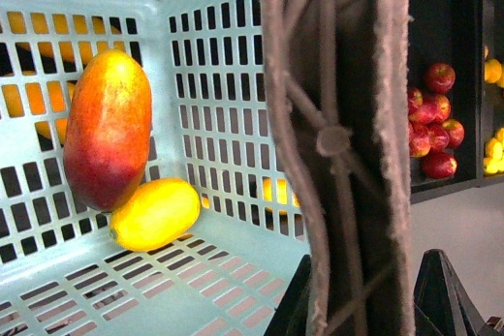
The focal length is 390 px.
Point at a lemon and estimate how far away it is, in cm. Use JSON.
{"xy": [156, 215], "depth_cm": 31.8}
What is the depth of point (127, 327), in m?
0.249
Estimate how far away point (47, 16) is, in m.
0.269
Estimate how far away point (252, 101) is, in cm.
28.9
